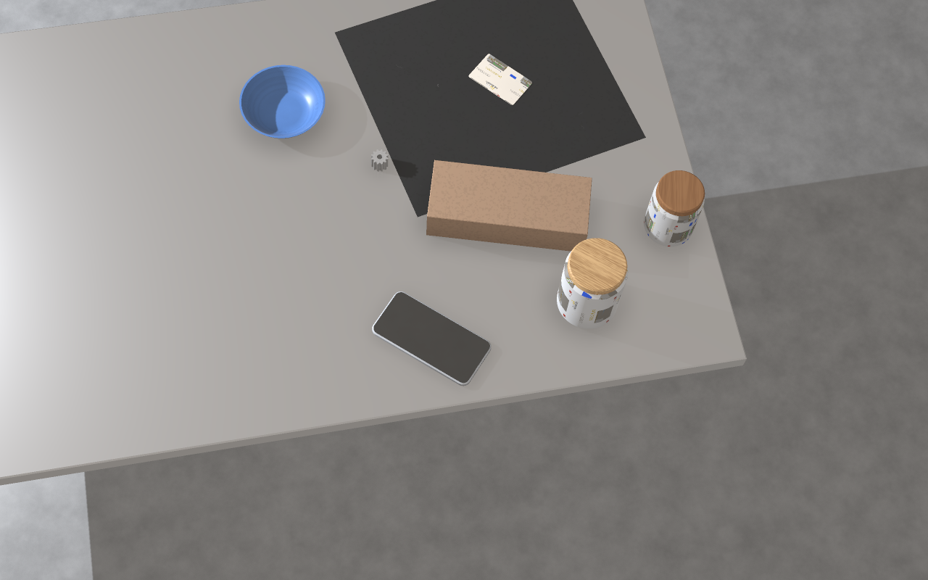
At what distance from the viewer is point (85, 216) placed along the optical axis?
2.107 metres

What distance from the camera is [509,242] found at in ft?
6.922

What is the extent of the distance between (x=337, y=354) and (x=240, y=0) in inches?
48.39

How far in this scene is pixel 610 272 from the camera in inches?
77.21

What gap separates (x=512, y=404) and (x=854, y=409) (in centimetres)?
64.0

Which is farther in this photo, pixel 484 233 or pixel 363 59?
pixel 363 59

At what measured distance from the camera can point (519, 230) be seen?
2071 millimetres

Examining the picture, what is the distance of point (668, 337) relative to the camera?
81.32 inches

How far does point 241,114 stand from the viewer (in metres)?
2.152

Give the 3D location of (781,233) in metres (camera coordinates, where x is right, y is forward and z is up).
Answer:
(0.625, 2.827, 0.111)

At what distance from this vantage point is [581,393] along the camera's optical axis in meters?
2.670

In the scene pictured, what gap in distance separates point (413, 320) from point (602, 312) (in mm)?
269

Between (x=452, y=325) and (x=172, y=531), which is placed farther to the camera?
(x=172, y=531)

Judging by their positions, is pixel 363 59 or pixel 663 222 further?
pixel 363 59

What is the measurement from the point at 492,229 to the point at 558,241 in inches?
3.89

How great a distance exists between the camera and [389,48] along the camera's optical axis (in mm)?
2250

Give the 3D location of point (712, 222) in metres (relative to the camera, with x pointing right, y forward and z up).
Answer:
(0.490, 2.831, 0.134)
